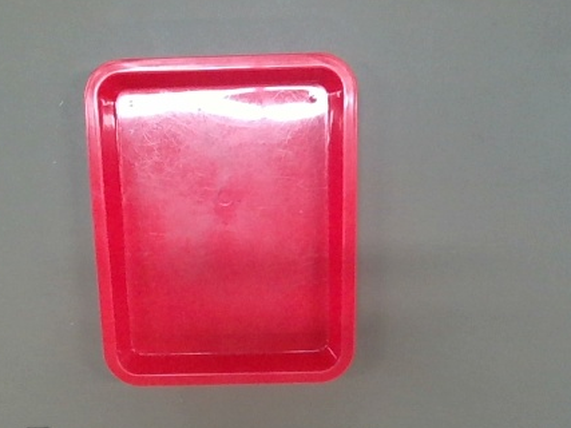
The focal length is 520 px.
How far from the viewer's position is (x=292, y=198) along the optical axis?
21.59 inches

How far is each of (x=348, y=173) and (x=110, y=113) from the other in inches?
9.73

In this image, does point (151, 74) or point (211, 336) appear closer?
point (151, 74)

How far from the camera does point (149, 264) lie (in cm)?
54.5

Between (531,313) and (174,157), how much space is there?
0.422 meters

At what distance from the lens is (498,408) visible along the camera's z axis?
0.589 m

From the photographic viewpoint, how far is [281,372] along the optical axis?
538 mm

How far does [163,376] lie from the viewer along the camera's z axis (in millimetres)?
529

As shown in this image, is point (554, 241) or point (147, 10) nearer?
point (147, 10)

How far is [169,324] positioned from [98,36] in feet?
1.009

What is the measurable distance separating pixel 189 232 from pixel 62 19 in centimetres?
24.9

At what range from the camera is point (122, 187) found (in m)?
0.535

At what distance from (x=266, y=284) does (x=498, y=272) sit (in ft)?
0.820

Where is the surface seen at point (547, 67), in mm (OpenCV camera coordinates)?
(263, -147, 555)

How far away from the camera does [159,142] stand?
0.534 m

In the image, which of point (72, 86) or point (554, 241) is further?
point (554, 241)

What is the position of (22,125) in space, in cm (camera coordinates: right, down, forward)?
(-27.4, -9.3, 52.5)

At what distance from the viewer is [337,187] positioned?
0.537m

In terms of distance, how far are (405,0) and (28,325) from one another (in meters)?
0.524

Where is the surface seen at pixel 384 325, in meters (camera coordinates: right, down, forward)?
(0.108, 0.123, 0.571)

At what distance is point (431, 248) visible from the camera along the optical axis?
0.566 m
